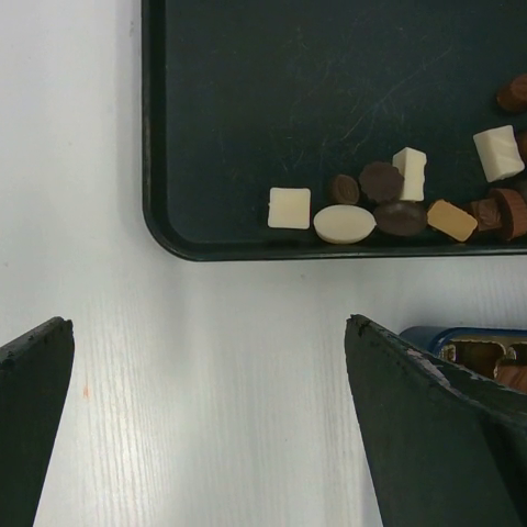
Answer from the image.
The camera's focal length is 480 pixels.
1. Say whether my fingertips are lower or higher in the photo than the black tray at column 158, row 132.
In the photo, the fingertips appear lower than the black tray at column 158, row 132.
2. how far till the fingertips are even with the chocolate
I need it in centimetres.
About 14.9 cm.
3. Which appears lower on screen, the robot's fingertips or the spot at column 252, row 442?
The spot at column 252, row 442 is lower in the frame.
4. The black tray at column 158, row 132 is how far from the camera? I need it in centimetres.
33.2 cm, roughly.
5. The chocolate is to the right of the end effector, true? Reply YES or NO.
YES.
